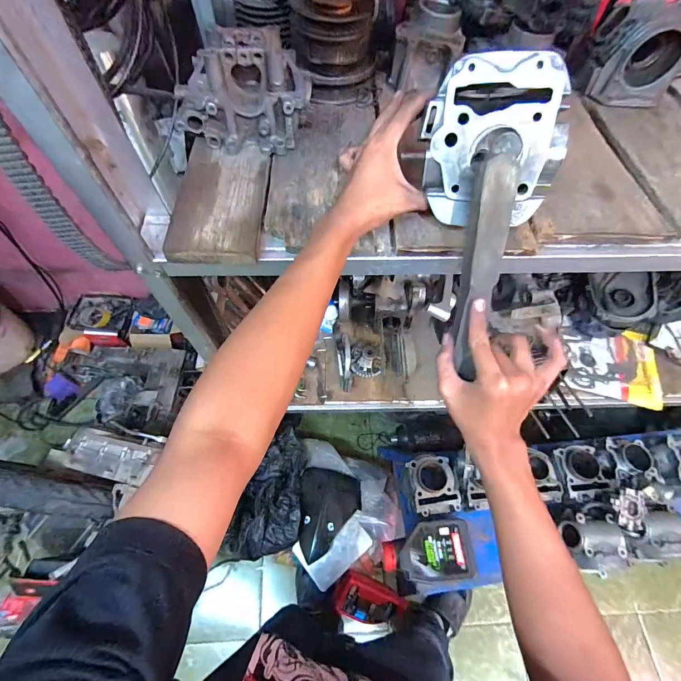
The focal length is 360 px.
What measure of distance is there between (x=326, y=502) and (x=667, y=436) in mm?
902

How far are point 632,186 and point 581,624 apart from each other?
511mm

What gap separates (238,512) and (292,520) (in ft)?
0.68

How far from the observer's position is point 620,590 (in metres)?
1.16

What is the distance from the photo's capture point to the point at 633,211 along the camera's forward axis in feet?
1.47

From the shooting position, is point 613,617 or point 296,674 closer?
point 296,674

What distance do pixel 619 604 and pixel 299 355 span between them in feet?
4.84

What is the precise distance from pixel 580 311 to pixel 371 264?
0.82 meters

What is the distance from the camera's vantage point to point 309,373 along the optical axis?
0.96 m

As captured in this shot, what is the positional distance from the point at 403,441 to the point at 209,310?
0.93 metres

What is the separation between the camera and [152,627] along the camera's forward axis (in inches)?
7.69

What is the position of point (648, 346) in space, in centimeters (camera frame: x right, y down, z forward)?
(84.4, 1.6, 99.5)

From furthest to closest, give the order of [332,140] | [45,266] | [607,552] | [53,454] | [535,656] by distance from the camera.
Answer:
[45,266], [53,454], [607,552], [332,140], [535,656]

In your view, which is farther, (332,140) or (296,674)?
(332,140)

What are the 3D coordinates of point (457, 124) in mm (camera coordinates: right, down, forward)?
(114, -211, 354)

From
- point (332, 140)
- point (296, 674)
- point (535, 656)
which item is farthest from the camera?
point (332, 140)

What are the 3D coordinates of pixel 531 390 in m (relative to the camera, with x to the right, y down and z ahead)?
(0.186, 0.048, 0.353)

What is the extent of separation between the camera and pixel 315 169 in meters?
0.48

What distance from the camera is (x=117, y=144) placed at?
369 mm

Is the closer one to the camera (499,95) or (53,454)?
(499,95)

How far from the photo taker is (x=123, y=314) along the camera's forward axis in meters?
1.45

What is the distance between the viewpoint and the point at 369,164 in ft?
1.25

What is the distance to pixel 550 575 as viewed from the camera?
32.8cm
